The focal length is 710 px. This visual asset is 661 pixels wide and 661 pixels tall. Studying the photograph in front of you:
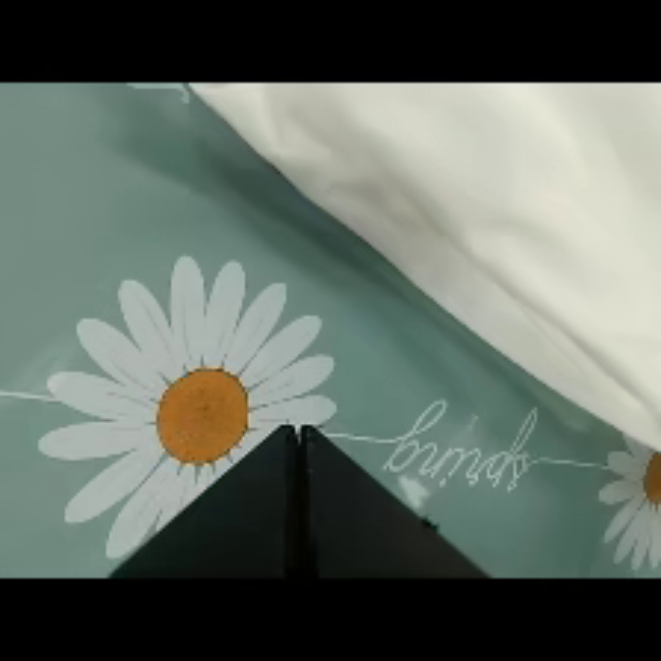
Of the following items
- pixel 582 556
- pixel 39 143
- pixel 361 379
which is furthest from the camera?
pixel 582 556

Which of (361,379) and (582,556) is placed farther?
(582,556)

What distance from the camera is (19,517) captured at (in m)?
0.242

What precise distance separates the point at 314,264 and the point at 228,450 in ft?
0.267

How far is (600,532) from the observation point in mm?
410

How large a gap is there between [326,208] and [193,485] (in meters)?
0.121

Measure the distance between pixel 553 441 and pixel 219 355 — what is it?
0.660ft

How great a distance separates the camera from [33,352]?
237mm

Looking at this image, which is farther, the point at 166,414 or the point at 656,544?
the point at 656,544

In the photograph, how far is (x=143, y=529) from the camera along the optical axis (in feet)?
0.873

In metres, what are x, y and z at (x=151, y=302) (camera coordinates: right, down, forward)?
(-0.056, -0.014, 0.254)

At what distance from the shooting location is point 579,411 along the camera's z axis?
383 mm

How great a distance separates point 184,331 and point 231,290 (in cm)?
2.4

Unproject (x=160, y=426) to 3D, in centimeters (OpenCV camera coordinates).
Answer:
(-5.5, 3.1, 26.3)

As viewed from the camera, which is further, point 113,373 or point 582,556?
point 582,556

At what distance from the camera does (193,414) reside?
0.269 meters

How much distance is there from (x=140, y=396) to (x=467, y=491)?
0.176m

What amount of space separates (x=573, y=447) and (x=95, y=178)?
28.5cm

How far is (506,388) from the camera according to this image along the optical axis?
1.156ft

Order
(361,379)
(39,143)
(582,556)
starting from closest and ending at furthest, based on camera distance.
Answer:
(39,143) < (361,379) < (582,556)

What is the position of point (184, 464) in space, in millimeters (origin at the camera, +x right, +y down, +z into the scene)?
(-47, 47, 270)

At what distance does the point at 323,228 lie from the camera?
285 mm

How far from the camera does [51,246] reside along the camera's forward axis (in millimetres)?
234
